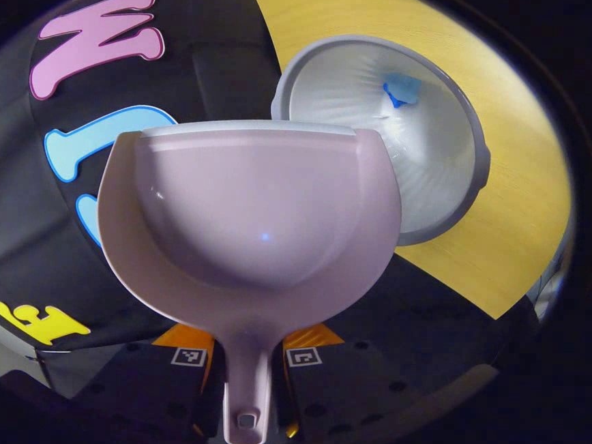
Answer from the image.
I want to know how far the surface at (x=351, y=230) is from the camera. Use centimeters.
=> 15.5 cm
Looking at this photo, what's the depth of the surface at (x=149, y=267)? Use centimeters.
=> 11.2 cm
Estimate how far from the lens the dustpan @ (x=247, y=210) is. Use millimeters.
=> 144 mm
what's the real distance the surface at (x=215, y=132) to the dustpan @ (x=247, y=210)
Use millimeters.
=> 66 mm
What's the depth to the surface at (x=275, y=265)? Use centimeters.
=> 14.6 cm
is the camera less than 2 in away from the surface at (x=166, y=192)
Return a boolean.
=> False
